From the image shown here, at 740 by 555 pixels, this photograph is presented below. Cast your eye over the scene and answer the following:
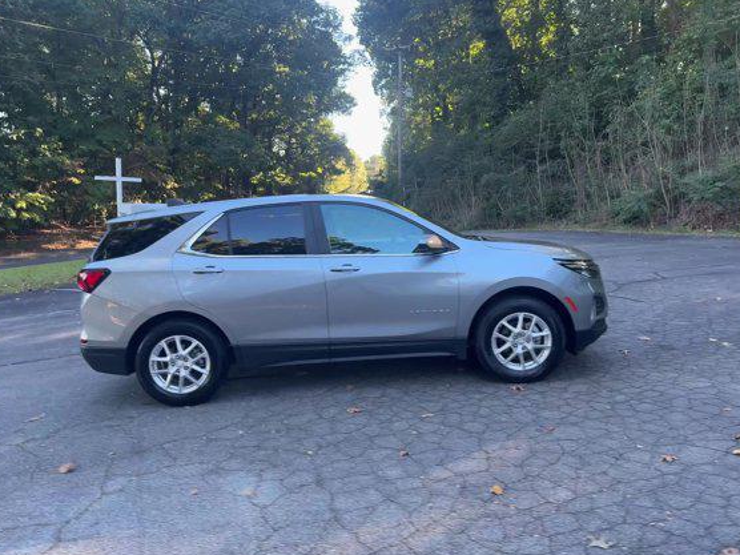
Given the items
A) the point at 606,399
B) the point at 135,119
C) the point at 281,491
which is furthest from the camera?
the point at 135,119

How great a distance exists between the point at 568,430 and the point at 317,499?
183 centimetres

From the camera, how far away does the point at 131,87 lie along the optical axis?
32464 mm

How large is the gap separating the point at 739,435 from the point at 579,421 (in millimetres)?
980

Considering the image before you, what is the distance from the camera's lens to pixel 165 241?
5.19 metres

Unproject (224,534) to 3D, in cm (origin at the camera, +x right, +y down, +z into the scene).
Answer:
(-75, 132, 317)

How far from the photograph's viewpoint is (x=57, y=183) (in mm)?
29605

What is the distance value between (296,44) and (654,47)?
1862 centimetres

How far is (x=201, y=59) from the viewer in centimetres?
3368

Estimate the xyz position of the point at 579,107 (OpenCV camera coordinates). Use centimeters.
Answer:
(949, -772, 2792)

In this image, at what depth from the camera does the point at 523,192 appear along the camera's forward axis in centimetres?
2994

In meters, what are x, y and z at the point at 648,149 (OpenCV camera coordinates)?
(10.97, -5.03, 24.28)

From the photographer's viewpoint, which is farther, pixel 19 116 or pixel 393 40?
pixel 393 40

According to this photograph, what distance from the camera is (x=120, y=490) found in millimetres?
3687

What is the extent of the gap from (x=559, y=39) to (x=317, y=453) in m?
31.9

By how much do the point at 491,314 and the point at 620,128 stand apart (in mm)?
23102

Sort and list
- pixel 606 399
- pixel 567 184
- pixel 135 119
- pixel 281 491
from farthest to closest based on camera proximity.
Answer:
pixel 135 119 > pixel 567 184 > pixel 606 399 > pixel 281 491

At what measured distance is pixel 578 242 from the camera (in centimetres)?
1902

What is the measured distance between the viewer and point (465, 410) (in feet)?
15.4

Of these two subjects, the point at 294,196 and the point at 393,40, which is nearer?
the point at 294,196

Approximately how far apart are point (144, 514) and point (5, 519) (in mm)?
755

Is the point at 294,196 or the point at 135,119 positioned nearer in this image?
the point at 294,196

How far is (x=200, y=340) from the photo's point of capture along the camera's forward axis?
5.08m
